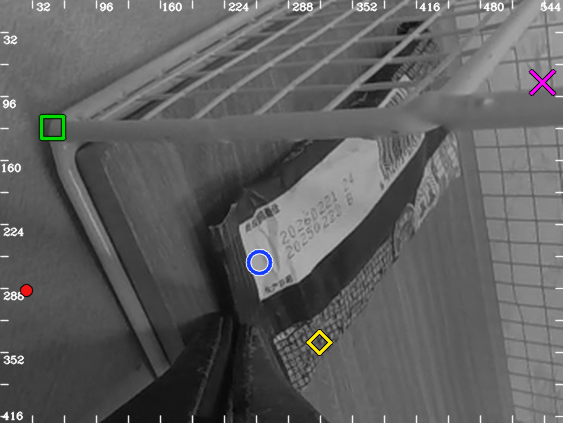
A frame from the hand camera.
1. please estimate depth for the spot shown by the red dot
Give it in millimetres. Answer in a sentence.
Along the camera's viewing axis, the spot shown by the red dot is 124 mm out.
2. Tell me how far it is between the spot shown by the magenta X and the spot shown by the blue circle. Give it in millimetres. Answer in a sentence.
A string stretched from the spot shown by the magenta X to the spot shown by the blue circle would measure 340 mm.
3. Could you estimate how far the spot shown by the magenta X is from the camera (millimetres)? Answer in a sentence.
From the look of it, the spot shown by the magenta X is 420 mm from the camera.
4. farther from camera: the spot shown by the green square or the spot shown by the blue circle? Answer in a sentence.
Looking at the spot shown by the green square and the spot shown by the blue circle, the one further back is the spot shown by the blue circle.
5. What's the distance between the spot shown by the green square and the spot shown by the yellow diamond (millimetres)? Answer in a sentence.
The straight-line distance between the spot shown by the green square and the spot shown by the yellow diamond is 87 mm.
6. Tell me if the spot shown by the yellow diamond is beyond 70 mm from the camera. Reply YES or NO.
YES
